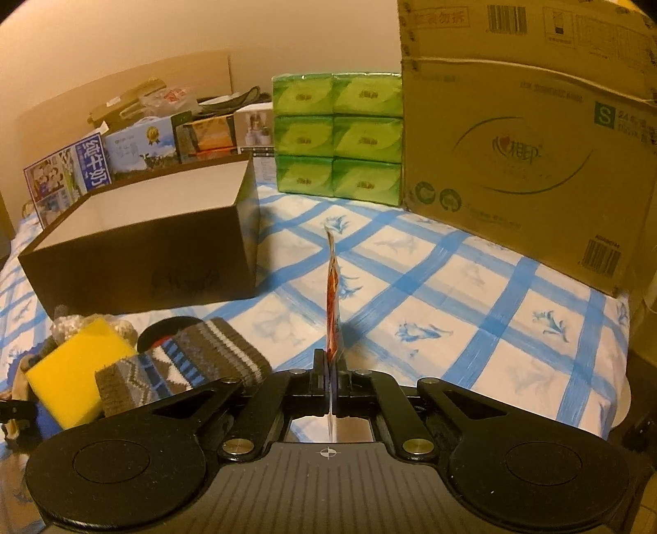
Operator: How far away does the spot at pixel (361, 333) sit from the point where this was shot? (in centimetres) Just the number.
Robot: 30.3
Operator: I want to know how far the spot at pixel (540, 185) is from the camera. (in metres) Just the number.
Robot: 0.327
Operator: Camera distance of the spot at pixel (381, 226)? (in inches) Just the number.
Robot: 18.6
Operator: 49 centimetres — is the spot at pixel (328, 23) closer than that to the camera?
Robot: nope
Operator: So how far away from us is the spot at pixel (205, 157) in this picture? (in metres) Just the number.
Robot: 0.734
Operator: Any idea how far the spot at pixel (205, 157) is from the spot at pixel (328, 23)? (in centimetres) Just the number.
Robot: 84.6
